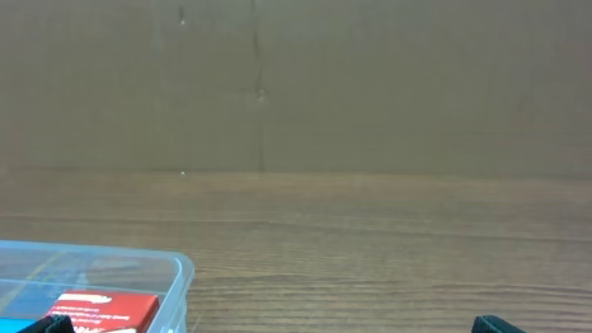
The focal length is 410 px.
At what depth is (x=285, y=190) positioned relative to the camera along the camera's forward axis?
1.916 feet

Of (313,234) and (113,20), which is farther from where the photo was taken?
(113,20)

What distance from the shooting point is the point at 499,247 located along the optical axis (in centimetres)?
44.9

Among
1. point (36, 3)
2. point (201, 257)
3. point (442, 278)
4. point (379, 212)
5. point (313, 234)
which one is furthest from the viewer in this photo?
point (36, 3)

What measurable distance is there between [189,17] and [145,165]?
245 mm

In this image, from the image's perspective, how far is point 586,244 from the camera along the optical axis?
45.0 cm

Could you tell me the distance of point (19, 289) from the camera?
0.982 feet

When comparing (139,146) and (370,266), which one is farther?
(139,146)

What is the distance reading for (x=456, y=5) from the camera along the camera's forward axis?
0.535 metres

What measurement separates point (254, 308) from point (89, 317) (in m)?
0.154

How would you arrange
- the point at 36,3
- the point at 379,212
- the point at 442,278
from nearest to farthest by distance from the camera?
the point at 442,278
the point at 379,212
the point at 36,3

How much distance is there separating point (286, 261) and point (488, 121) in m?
0.356

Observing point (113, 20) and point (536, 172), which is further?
point (536, 172)

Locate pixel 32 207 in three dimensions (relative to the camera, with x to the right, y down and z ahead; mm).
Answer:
(-367, 57, 544)

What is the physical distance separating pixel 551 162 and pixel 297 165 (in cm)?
35.9

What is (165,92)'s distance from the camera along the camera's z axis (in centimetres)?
60.5

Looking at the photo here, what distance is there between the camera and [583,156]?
0.599 metres

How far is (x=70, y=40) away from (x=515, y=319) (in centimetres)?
64.2

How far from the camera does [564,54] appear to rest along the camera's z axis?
0.548m

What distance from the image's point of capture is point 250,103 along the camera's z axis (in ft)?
1.981

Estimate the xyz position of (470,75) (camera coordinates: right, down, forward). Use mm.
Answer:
(229, -119, 567)

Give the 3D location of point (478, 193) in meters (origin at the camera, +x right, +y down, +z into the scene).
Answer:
(0.240, 0.037, 0.562)

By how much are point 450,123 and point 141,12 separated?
45.5cm
